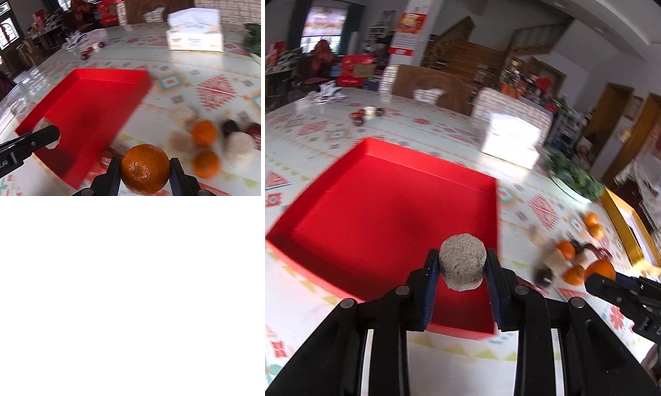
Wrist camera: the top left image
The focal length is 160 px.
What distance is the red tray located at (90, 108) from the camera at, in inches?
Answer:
12.5
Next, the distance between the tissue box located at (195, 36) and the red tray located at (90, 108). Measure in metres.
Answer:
0.295
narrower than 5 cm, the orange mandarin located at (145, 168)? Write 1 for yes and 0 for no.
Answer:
1
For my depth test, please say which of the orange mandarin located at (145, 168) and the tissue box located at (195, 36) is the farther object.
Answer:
tissue box
